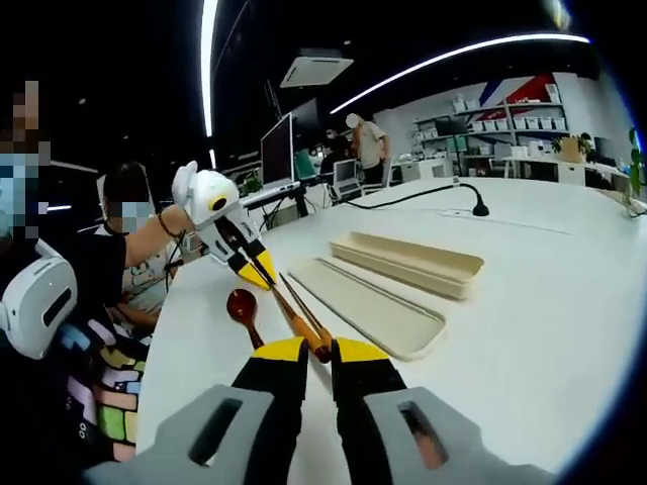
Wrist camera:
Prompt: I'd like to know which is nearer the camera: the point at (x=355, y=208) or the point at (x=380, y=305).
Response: the point at (x=380, y=305)

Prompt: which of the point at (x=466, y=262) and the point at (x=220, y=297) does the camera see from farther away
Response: the point at (x=220, y=297)

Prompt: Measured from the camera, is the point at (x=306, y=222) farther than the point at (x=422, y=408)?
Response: yes

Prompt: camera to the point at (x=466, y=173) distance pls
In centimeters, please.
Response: approx. 372.7 cm

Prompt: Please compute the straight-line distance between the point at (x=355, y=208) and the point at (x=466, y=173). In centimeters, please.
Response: approx. 458.9 cm

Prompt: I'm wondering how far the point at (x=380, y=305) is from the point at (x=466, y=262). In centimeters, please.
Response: approx. 10.6 cm

